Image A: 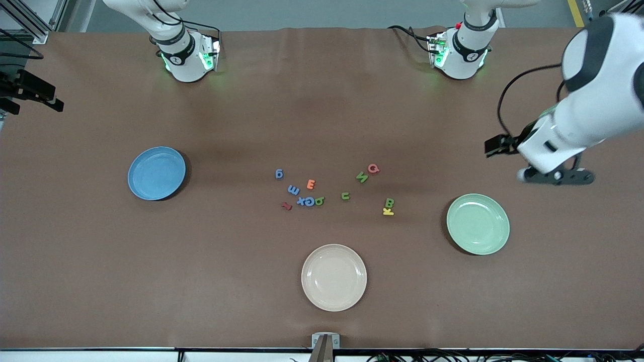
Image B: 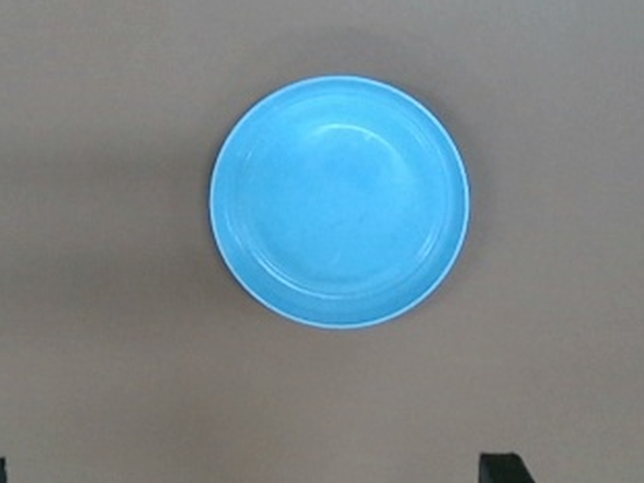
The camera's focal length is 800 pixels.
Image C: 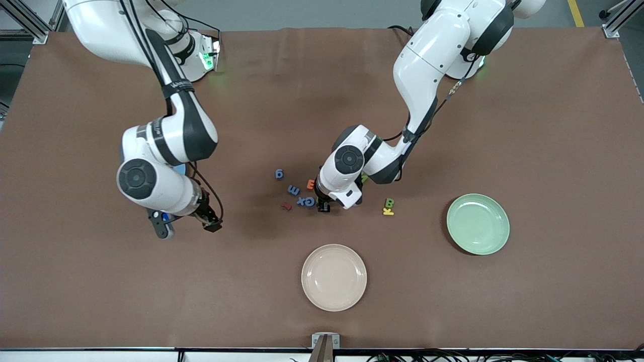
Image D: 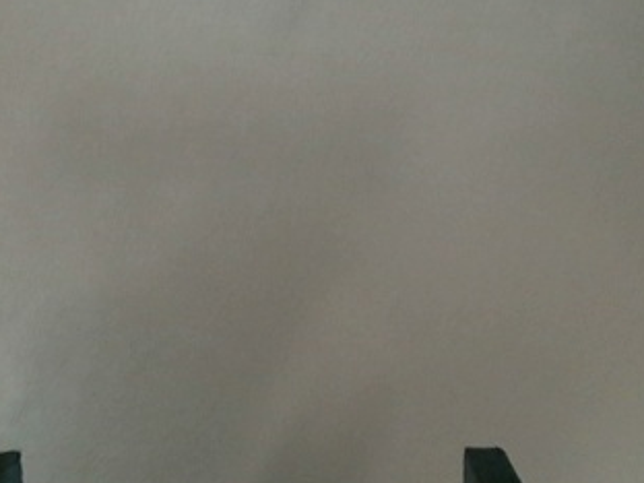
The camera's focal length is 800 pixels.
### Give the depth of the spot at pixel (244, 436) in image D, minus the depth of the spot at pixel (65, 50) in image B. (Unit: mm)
-269 mm

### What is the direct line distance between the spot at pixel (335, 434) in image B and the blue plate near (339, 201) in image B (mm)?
approximately 203 mm

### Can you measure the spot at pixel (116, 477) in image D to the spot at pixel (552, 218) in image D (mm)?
approximately 211 mm

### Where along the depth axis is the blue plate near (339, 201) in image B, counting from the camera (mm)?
approximately 631 mm

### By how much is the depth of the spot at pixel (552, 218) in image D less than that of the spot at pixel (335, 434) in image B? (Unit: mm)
359 mm

